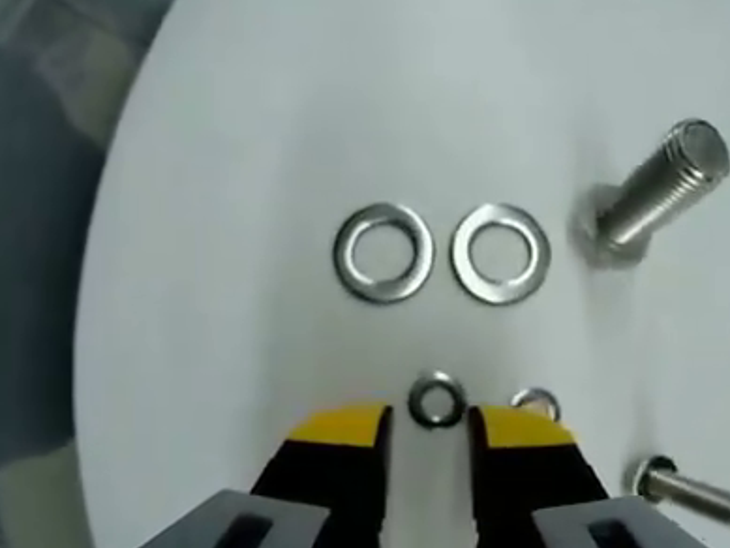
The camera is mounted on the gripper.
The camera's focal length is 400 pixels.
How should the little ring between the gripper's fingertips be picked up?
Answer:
Gently, by its outer edges
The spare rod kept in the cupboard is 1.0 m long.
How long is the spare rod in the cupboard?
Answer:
1.0 m
Could you work out the distance between the surface at 368,213 and the small washer at pixel 438,400? Tell me briefly.
Answer:
Around 7.0 cm.
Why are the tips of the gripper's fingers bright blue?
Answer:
The fingertips aren't blue; they're yellow and black.
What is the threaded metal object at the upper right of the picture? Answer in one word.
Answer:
Bolt
Taking 30 cm as the threshold, is the small washer at pixel 438,400 beyond it from the camera? Write 1 for yes and 0 for no.
Answer:
0
Camera distance of the surface at 368,213? Tell me briefly.
Answer:
Around 14.3 cm.
